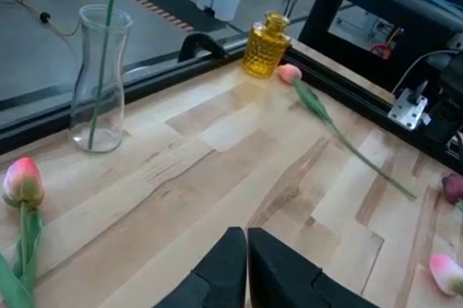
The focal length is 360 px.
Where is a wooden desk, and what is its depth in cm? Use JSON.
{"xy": [223, 167], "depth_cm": 43.3}
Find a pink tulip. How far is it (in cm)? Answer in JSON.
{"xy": [23, 181], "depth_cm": 29.8}
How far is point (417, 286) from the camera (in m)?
0.386
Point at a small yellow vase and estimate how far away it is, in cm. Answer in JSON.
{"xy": [266, 46], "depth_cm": 60.3}
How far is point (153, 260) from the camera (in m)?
0.316
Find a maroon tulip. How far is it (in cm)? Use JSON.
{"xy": [454, 188], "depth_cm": 52.0}
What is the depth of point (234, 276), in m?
0.072
